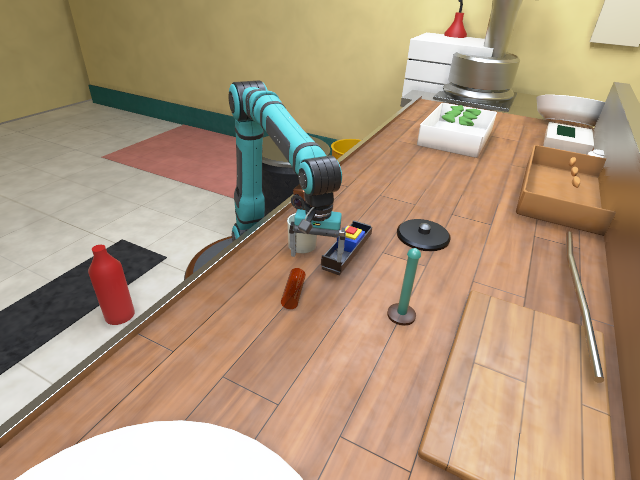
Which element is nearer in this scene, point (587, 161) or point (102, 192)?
point (587, 161)

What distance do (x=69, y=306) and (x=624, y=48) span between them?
3679mm

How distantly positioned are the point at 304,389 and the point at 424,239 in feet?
2.047

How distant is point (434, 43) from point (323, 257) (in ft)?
7.354

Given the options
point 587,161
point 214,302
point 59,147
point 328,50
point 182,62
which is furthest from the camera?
point 182,62

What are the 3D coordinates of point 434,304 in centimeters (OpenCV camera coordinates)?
(28.5, 16.1, 102.7)

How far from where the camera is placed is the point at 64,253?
2.633 m

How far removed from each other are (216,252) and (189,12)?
10.185ft

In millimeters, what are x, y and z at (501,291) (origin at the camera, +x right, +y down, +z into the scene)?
(475, 135, 1079)

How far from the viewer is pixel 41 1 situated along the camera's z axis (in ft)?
14.833

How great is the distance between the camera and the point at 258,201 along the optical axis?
1.570m

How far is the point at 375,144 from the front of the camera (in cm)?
191.2

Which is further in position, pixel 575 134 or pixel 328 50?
pixel 328 50

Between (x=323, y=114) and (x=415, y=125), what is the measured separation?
72.08 inches

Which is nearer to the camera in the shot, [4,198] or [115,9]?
[4,198]

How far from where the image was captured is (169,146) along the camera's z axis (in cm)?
413.2

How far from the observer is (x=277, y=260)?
1149mm

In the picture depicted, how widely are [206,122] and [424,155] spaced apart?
330.4 centimetres

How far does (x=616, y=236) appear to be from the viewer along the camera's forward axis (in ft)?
3.913

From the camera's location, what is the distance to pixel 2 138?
4.145m

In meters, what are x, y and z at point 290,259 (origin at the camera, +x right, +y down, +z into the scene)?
(-0.083, 0.055, 1.156)

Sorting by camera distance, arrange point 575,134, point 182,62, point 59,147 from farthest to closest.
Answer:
point 182,62, point 59,147, point 575,134

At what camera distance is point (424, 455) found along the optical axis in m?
0.692
